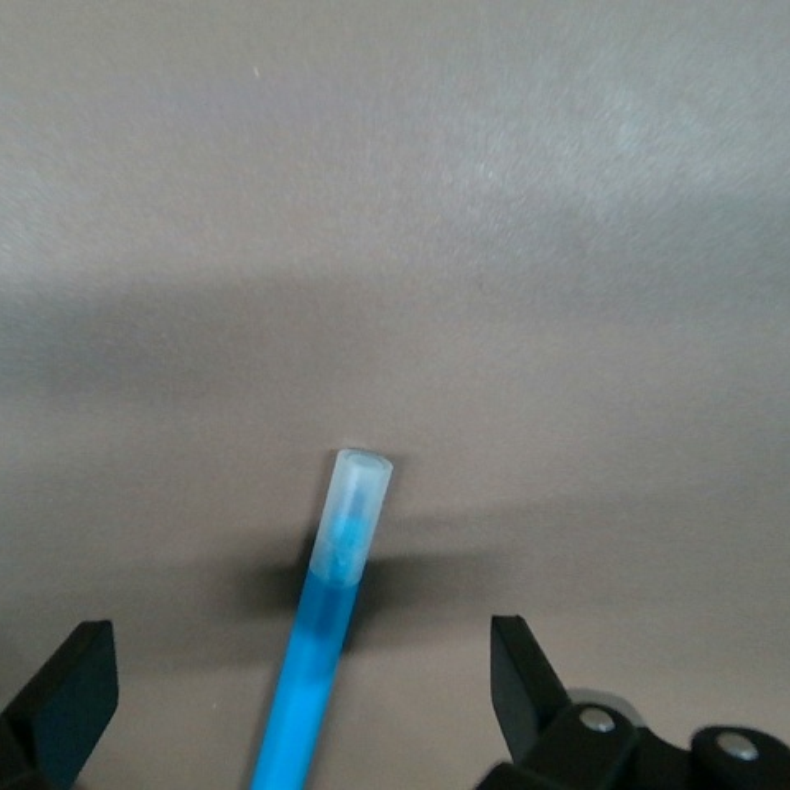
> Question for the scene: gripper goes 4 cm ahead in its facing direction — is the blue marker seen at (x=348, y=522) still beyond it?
no
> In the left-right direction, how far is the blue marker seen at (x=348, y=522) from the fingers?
right 1 cm
